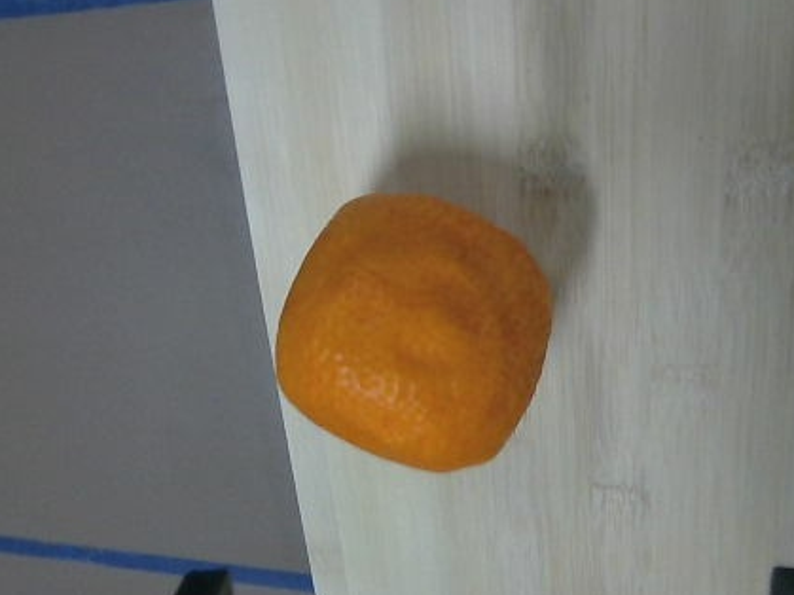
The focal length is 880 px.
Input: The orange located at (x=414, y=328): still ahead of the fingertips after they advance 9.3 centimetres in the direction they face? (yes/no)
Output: no
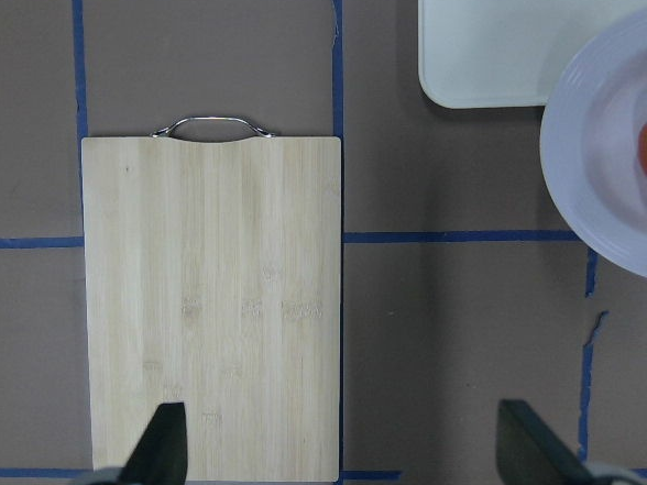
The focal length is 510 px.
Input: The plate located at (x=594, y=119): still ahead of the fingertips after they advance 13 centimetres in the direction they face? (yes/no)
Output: yes
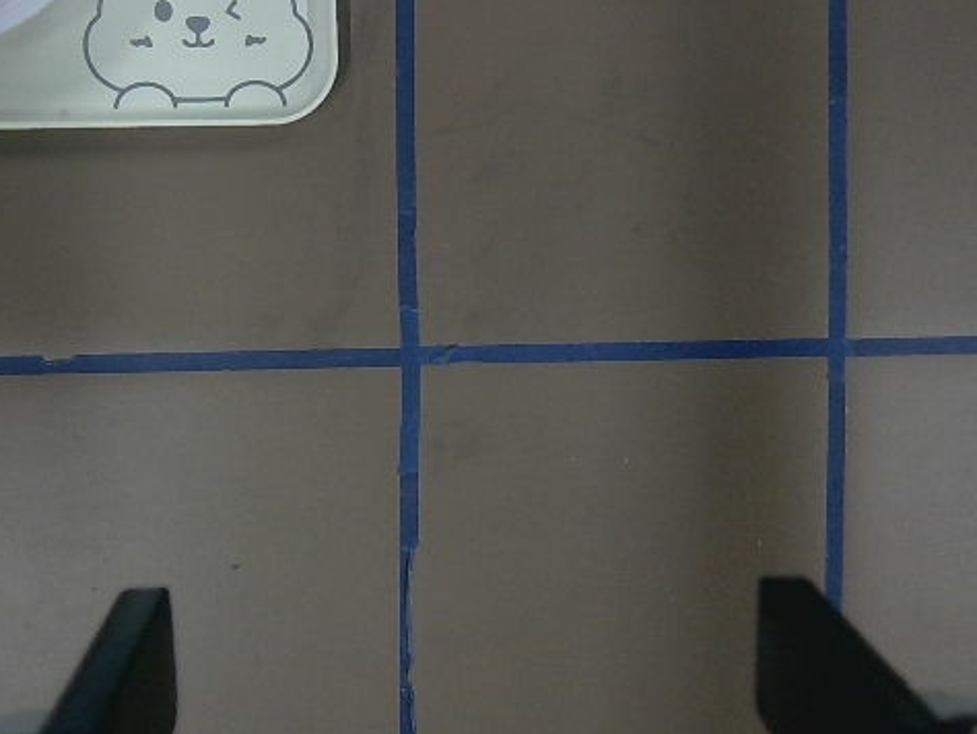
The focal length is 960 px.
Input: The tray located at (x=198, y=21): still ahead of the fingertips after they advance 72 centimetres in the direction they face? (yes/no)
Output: no
